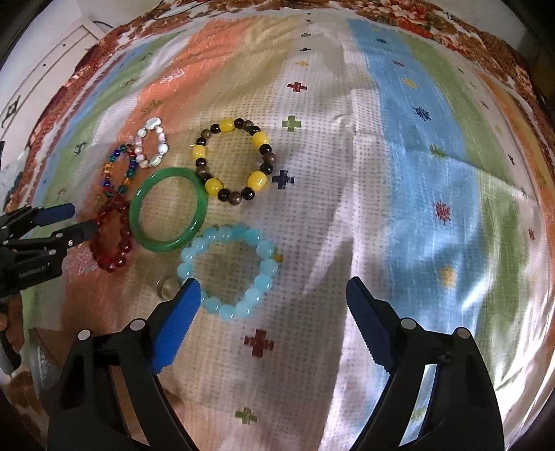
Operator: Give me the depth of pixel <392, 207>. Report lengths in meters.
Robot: That's 0.143 meters.
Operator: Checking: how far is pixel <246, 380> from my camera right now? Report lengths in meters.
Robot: 0.114 meters.
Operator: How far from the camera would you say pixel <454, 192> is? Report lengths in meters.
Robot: 0.143 meters or so.
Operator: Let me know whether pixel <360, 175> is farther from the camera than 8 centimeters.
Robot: yes
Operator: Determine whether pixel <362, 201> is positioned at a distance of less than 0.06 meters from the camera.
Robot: no
